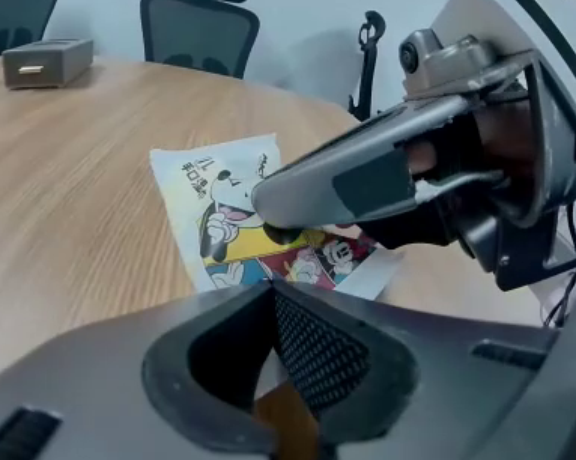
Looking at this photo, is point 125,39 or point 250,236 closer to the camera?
point 250,236

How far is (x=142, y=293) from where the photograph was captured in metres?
0.107

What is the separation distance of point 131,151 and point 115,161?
0.081ft

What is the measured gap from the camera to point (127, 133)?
200 mm

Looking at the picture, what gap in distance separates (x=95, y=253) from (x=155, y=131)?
0.177 m

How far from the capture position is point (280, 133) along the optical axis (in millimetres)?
328

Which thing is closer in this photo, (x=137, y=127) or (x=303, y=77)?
(x=137, y=127)

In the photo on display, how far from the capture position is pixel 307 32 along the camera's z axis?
1.056m

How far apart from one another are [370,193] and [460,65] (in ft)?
0.204

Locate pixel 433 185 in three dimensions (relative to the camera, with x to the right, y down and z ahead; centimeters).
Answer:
(5.5, -1.4, 7.8)

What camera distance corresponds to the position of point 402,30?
1.097 meters

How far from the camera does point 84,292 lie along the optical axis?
93 millimetres

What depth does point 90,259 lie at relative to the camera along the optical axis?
105 mm

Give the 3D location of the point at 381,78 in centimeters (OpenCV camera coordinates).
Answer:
(70.2, -104.1, 133.7)

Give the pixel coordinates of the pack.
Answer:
(229,197)

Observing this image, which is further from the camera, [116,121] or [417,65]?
[116,121]

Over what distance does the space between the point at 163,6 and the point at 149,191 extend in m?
0.974

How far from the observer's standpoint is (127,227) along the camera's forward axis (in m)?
0.128
